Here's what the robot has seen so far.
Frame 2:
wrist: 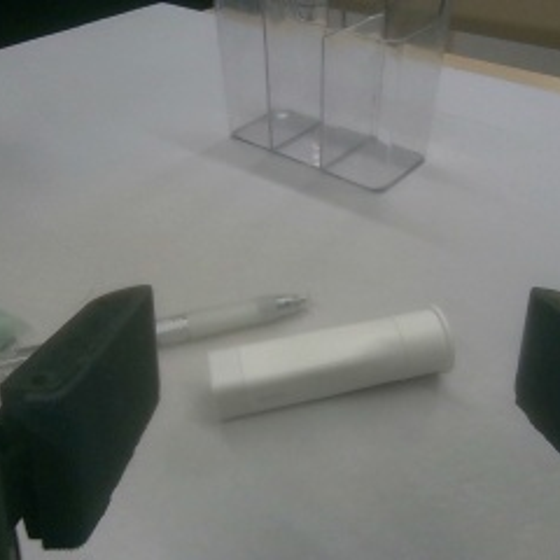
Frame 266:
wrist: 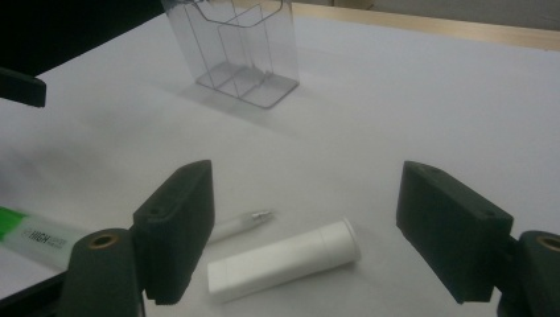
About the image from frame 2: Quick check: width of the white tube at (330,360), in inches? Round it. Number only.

1

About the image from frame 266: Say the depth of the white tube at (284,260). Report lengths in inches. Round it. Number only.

6

